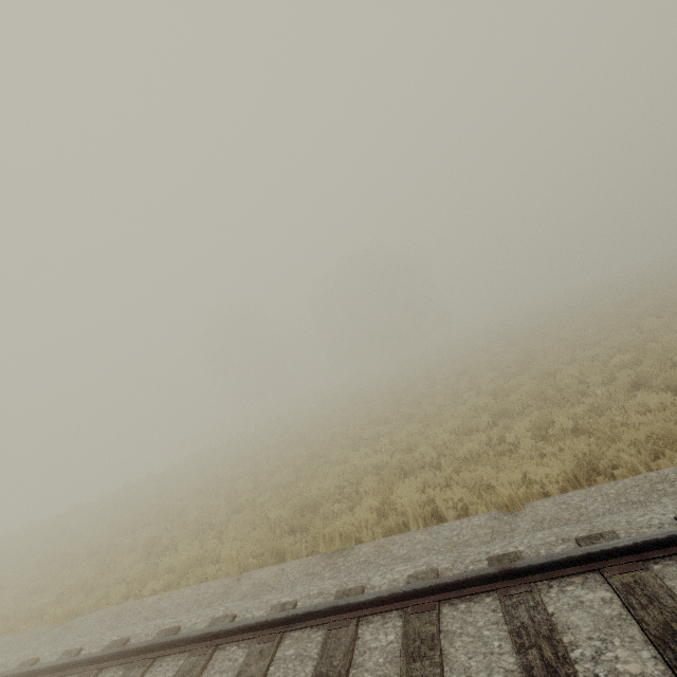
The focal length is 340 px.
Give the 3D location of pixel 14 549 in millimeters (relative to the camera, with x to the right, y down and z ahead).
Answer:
(-18438, 12001, 19250)

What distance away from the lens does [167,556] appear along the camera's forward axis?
9.45m

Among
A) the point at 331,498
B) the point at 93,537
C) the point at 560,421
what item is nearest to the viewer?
the point at 560,421

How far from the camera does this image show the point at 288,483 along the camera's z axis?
12805 mm

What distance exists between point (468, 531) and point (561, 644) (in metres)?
2.37

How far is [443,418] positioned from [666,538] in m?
8.36

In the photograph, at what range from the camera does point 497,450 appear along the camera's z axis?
8.46 m

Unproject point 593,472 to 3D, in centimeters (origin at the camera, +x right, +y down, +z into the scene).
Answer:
(495, 259, 655)

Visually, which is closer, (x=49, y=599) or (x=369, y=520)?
(x=369, y=520)

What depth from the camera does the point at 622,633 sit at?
298 cm

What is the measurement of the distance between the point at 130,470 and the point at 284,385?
80.8 feet

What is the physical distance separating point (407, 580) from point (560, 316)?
28.2 m

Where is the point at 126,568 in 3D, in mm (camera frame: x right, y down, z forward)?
(-6089, 6606, 9719)

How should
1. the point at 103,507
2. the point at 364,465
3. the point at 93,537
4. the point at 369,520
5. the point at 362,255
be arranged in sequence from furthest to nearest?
the point at 362,255 → the point at 103,507 → the point at 93,537 → the point at 364,465 → the point at 369,520

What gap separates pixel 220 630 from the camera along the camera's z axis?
186 inches

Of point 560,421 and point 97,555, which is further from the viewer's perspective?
point 97,555

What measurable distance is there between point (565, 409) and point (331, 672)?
828 cm

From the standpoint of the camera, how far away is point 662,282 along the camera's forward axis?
23.0 meters

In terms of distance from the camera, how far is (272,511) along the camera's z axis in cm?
909

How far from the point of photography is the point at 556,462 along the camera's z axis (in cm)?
648

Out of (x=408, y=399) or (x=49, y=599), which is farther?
(x=408, y=399)
